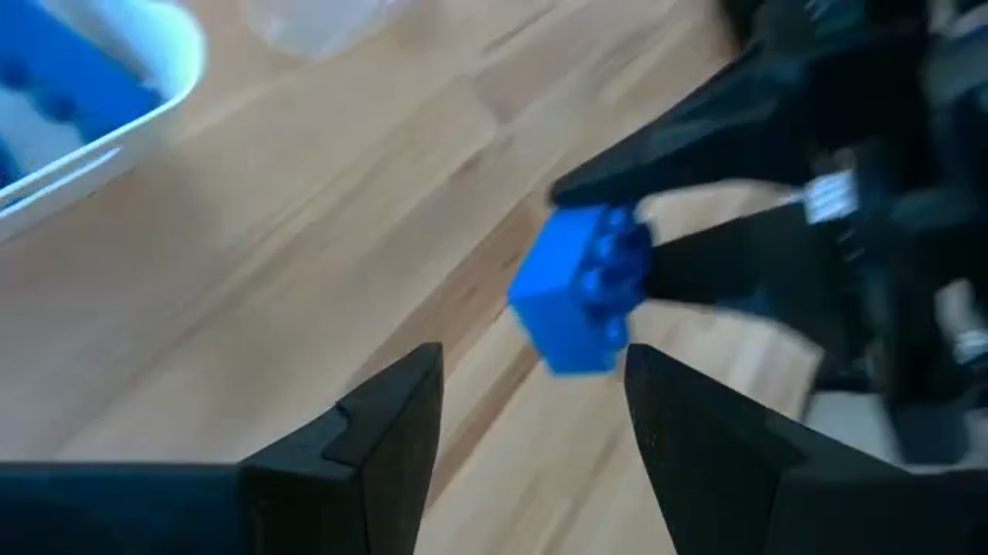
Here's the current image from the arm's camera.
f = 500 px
**What's the distance from the claw tips to the blue block near (575, 292)? Roughly is fine.**
About 4 cm.

